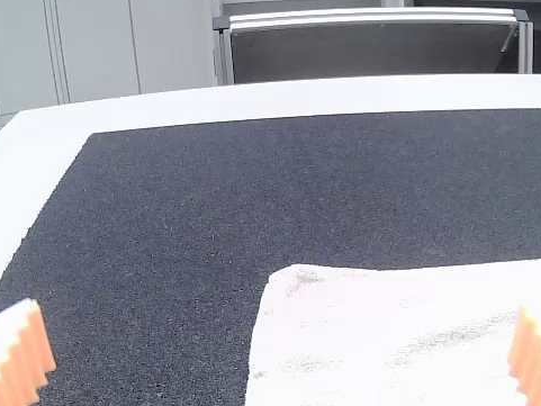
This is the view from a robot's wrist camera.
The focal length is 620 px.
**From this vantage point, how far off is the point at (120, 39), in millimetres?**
It's about 3539 millimetres away.

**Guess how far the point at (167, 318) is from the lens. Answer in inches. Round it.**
Estimated at 18 inches.

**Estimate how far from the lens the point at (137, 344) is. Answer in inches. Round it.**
The camera is 17 inches from the point at (137, 344).

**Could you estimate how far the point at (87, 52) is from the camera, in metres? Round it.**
Somewhere near 3.57 metres.

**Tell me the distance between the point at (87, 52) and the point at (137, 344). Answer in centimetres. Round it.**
Estimated: 346 centimetres.

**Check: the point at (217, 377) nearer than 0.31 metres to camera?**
no

